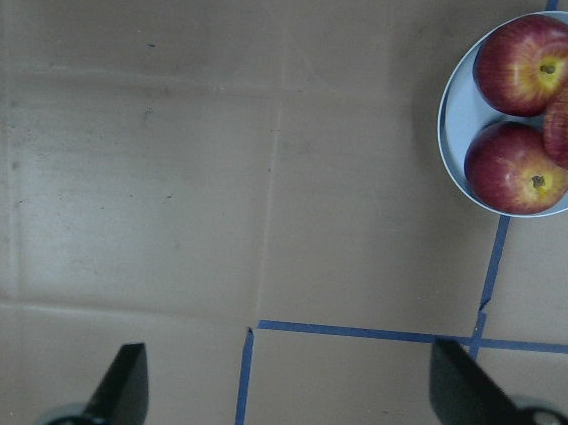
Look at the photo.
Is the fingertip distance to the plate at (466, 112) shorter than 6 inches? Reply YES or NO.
NO
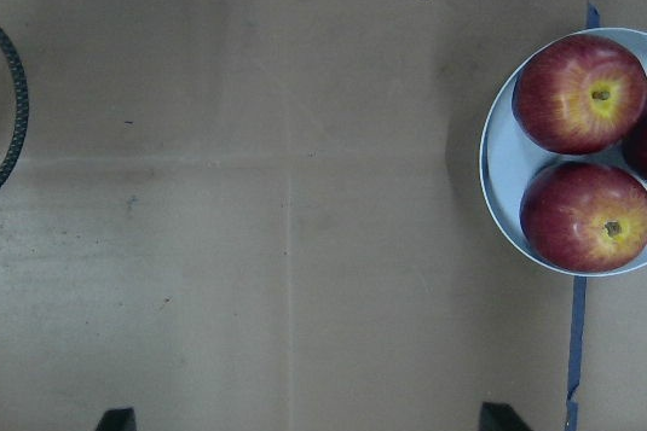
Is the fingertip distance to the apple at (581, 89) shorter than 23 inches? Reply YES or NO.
YES
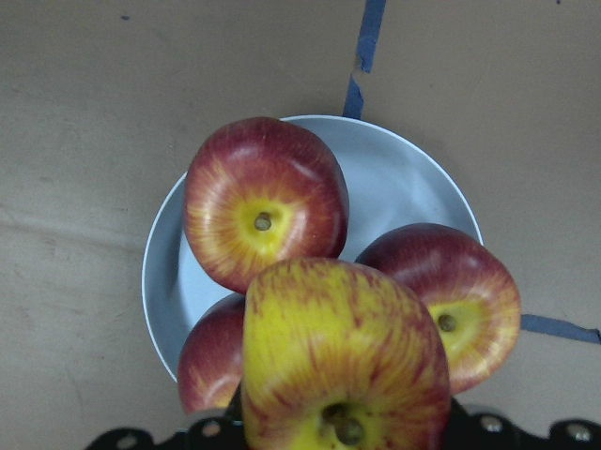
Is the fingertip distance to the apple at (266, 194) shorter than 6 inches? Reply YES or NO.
YES
